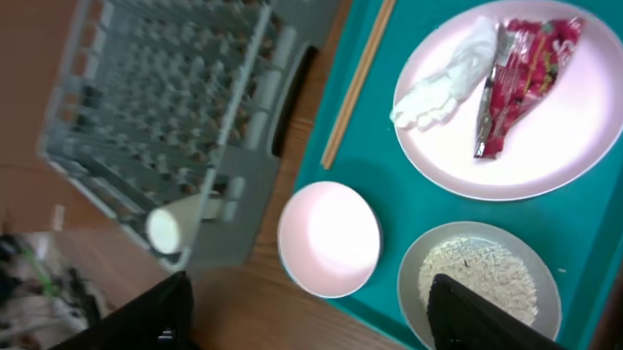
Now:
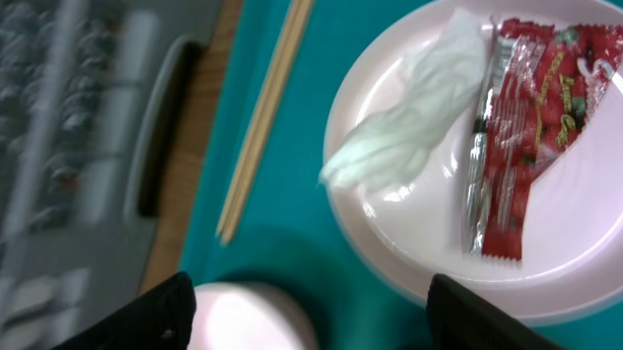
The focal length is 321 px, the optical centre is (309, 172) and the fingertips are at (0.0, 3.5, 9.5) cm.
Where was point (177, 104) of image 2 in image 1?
[298, 86]
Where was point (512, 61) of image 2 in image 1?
[514, 45]
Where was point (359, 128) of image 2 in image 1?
[413, 86]
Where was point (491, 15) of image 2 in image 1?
[499, 17]
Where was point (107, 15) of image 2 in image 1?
[273, 27]
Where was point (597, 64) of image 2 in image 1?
[565, 43]
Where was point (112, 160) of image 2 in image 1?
[264, 114]
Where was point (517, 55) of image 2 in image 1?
[517, 41]
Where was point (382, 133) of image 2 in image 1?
[427, 88]
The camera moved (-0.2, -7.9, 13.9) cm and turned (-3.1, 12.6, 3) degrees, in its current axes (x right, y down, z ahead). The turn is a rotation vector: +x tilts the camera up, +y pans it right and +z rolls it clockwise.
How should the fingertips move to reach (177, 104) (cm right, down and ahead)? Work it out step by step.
Same point in image 1: (298, 86)
Lens distortion: small
Without the rotation = (298, 86) rotated by (3.1, -12.6, -3) degrees = (220, 66)
Parallax in x = 220 - 177 = 43 px
Pixels from centre = 220 - 309 = -89 px
Depth = (focal length * move right - pixels from centre * move ahead) / parallax = (321 * (-0.2) - (-89) * 13.9) / 43 = (-64.2 - (-1237.1)) / 43 = 1172.9 / 43 = 27.3 cm
Right of the camera = (x - centre x) * depth / focal length = (177 - 309) * 27.3 / 321 = -11.2 cm
Down from the camera = (y - centre y) * depth / focal length = (104 - 172) * 27.3 / 321 = -5.8 cm
Offset = (right, down, depth) - fingertips = (-11.2, -5.8, 27.3) - (0.0, 3.5, 9.5) = (-11.2, -9.3, 17.8) cm
Would closing now pinch that exact spot? no
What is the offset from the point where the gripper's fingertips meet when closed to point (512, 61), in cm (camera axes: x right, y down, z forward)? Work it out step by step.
Same point in image 1: (514, 45)
Lens distortion: small
Without the rotation = (514, 45) rotated by (3.1, -12.6, -3) degrees = (422, 31)
Parallax in x = 422 - 512 = -90 px
Pixels from centre = 422 - 309 = 113 px
Depth = (focal length * move right - pixels from centre * move ahead) / parallax = (321 * (-0.2) - 113 * 13.9) / (-90) = (-64.2 - 1570.7) / (-90) = -1634.9 / (-90) = 18.2 cm
Right of the camera ≈ 11.7 cm
Down from the camera ≈ -6.4 cm
Offset = (right, down, depth) - fingertips = (11.7, -6.4, 18.2) - (0.0, 3.5, 9.5) = (11.7, -9.9, 8.7) cm
Would closing now pinch that exact spot? no
